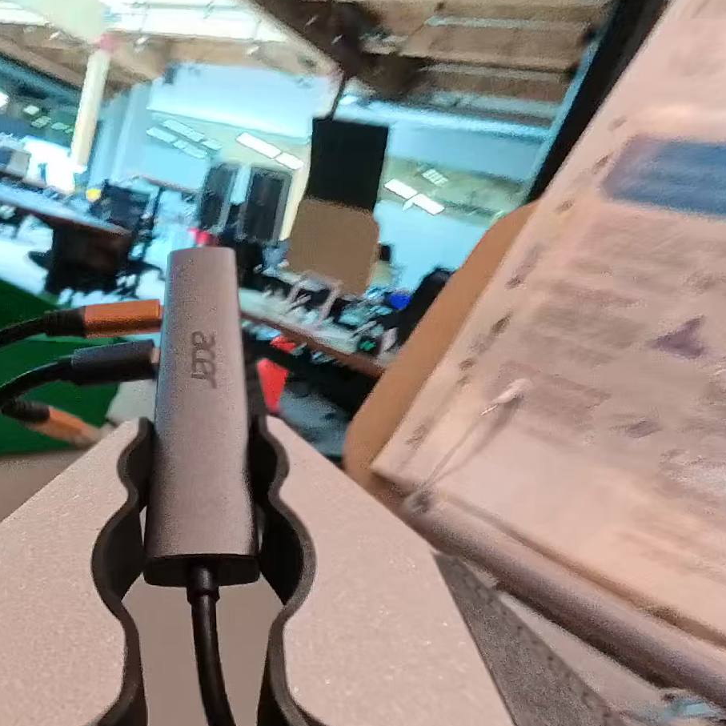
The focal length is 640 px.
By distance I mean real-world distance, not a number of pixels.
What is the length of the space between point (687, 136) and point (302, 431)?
11.788 ft

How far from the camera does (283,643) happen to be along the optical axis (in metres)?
0.074

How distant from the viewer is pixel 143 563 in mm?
104

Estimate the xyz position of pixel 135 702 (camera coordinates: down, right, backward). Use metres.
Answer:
(0.038, -0.026, -0.064)

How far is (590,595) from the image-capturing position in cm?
33.6

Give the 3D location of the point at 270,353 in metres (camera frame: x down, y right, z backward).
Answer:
(-0.028, -0.326, -2.172)

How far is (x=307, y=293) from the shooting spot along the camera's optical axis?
8.386 feet

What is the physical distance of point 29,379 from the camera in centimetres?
15.6

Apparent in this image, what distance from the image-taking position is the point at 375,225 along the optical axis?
6.646ft

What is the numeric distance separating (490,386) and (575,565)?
11.8 centimetres

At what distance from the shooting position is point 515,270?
0.464m

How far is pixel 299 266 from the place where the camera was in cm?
220.1

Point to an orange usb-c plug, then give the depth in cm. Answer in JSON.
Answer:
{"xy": [121, 316], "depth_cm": 16.8}

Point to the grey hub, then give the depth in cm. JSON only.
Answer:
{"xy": [200, 379], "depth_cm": 14.6}
